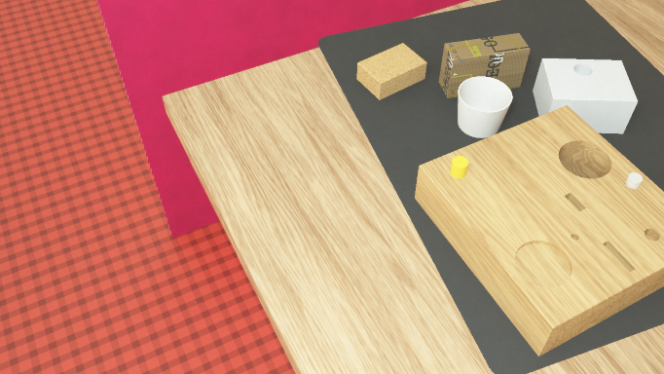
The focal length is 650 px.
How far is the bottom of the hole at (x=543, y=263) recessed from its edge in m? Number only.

0.004

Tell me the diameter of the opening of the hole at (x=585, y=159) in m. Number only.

0.046

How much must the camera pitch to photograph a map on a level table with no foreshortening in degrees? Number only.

40

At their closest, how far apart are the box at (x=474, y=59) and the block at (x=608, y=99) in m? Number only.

0.014

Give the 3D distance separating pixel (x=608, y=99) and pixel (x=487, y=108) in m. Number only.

0.119

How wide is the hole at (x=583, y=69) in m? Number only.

0.019

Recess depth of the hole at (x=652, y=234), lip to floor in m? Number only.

0.009

